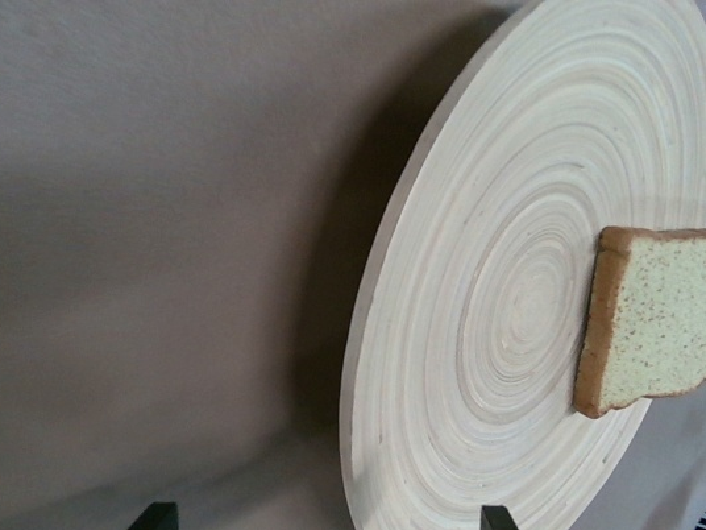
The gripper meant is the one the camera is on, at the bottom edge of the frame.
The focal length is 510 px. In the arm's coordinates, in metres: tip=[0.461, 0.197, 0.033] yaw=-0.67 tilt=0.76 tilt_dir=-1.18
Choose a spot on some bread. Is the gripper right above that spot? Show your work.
Bread: at (673, 293)
Going straight down, the gripper lands at: (270, 456)
Error right in the picture ≈ 0.253 m
Error up in the picture ≈ 0.011 m
Picture right, in the arm's axes = (cos(yaw), sin(yaw)) = (cos(-0.67), sin(-0.67)) = (0.784, -0.621)
Picture up, in the arm's axes = (-sin(yaw), cos(yaw)) = (0.621, 0.784)
Move = error right × picture right + error up × picture up = 0.253 × (0.784, -0.621) + 0.011 × (0.621, 0.784) = (0.205, -0.148) m
Target = tip + move = (0.461, 0.197) + (0.205, -0.148) = (0.666, 0.049) m
Length of the move = √(0.205² + (-0.148)²) = 0.253 m
Lined up (within 0.02 m)? 0.253 ≥ 0.02, so no
